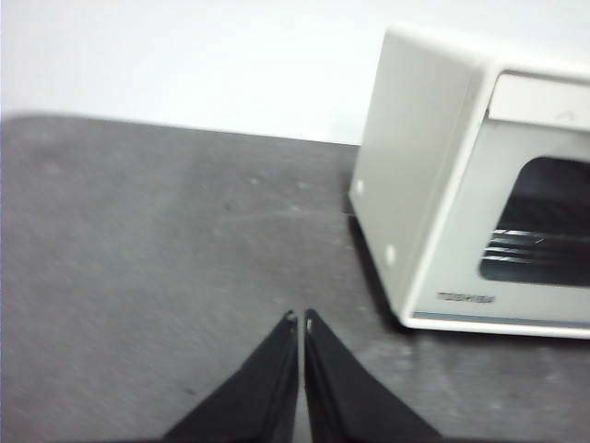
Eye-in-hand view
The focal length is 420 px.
Report the point-to-point distance between the surface at (161, 164) and the surface at (454, 178).
[A] 29.5 in [B] 16.4 in [C] 52.9 in
Answer: [B] 16.4 in
Depth to the surface at (161, 164), please.
[A] 39.1 in [B] 21.8 in
Answer: [B] 21.8 in
Depth order question: does the surface at (311, 330) come after the surface at (362, 181) going away from the camera?
[A] Yes [B] No
Answer: [B] No
Which would the camera see as farther away: the surface at (481, 146) or the surface at (78, 191)?
[A] the surface at (481, 146) [B] the surface at (78, 191)
Answer: [B] the surface at (78, 191)
What is the direct line distance between the surface at (78, 191) and the surface at (311, 330)?
[A] 34.3 in [B] 139.4 in [C] 69.1 in [D] 17.0 in
Answer: [D] 17.0 in
